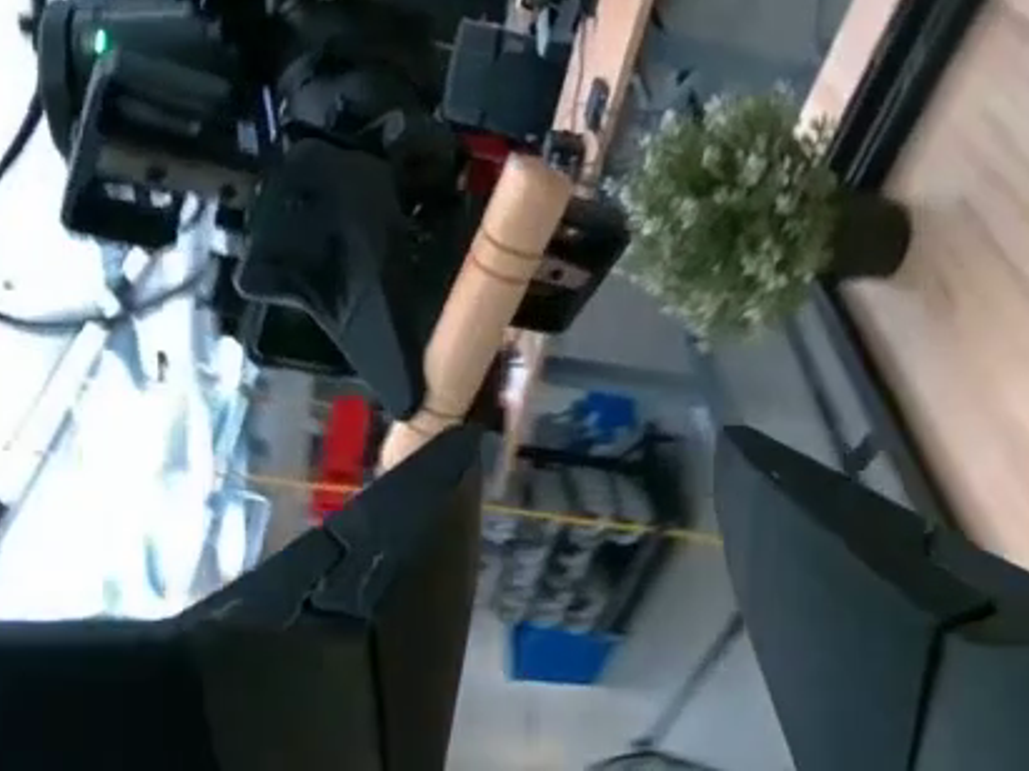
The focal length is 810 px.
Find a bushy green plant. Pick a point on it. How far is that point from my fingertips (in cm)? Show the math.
Where the fingertips would meet: at (605, 469), depth ≈ 11.0 cm
Bushy green plant: at (732, 186), depth ≈ 54.9 cm
Forward = object depth − fingertip depth = 54.9 − 11.0 = 43.9 cm
Right of the fingertips ≈ 12.7 cm
Down from the fingertips ≈ -11.5 cm
Straight-line distance = √(forward² + right² + down²) = √(43.9² + 12.7² + (-11.5)²) = 47.1 cm
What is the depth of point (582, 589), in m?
3.390
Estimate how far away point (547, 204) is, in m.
0.192
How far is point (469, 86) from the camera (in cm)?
364.0
